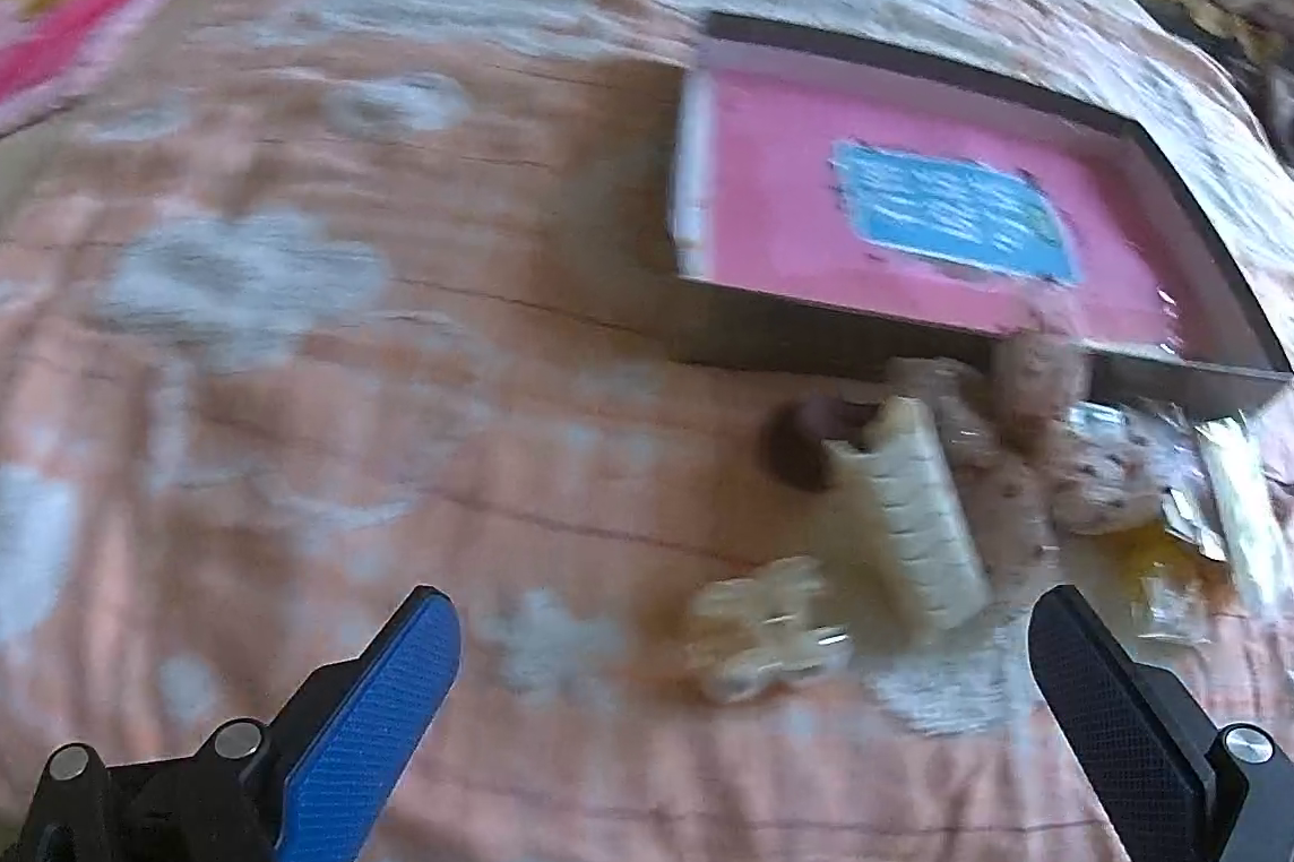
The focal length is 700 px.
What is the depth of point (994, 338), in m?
0.234
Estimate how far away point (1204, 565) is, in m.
0.230
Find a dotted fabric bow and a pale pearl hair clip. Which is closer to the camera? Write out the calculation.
Dotted fabric bow: at (1110, 476), depth ~ 21.8 cm
Pale pearl hair clip: at (769, 636), depth ~ 18.4 cm
Depths: 18.4 < 21.8
Closer to the camera: pale pearl hair clip
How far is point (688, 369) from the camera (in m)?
0.246
